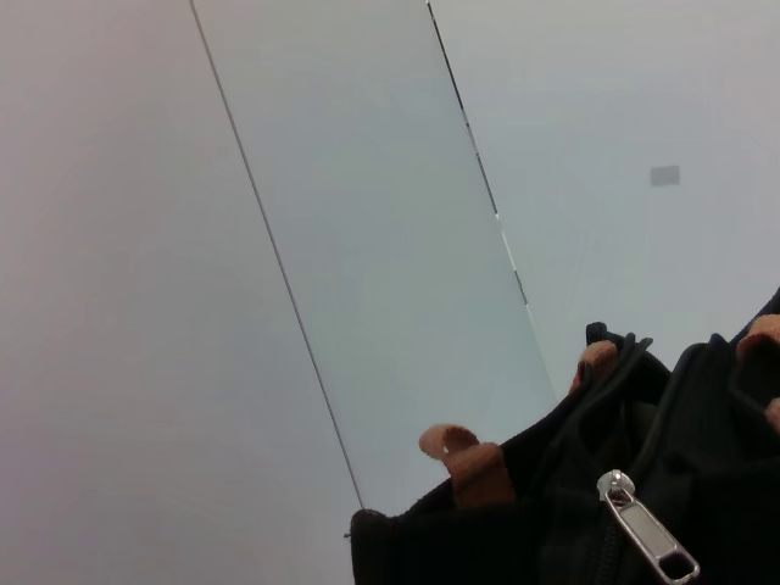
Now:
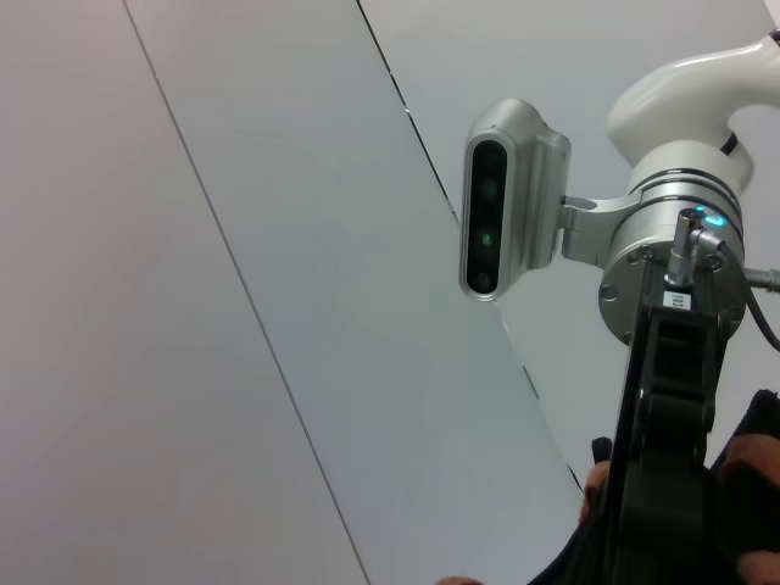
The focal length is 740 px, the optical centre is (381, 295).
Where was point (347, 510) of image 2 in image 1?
[331, 385]
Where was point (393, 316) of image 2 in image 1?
[391, 202]
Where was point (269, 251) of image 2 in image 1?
[270, 117]
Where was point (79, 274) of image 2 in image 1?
[70, 113]
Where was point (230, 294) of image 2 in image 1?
[227, 156]
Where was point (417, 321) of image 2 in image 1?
[415, 210]
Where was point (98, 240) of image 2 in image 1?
[90, 79]
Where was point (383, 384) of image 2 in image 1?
[375, 269]
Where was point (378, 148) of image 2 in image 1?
[390, 24]
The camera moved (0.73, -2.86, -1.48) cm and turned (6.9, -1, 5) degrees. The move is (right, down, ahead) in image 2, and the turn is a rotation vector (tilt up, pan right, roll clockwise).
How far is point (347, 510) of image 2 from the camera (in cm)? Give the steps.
Same point in image 1: (331, 385)
Lens distortion: small
Without the rotation = (331, 385) rotated by (-6.9, 1, -5) degrees = (355, 481)
Disparity in y = 481 - 510 = -29 px
Pixels from centre = 481 - 295 = 186 px
Depth = (focal length * move down - pixels from centre * move ahead) / disparity = (740 * (-2.86) - 186 * (-1.48)) / (-29) = (-2116.4 - (-275.28)) / (-29) = -1841.12 / (-29) = 63.5 cm
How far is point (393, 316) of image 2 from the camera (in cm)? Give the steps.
Same point in image 1: (391, 202)
Lens distortion: small
Without the rotation = (391, 202) rotated by (-6.9, 1, -5) degrees = (400, 290)
Disparity in y = 290 - 316 = -26 px
Pixels from centre = 290 - 295 = -5 px
Depth = (focal length * move down - pixels from centre * move ahead) / disparity = (740 * (-2.86) - (-5) * (-1.48)) / (-26) = (-2116.4 - 7.4) / (-26) = -2123.8 / (-26) = 81.7 cm
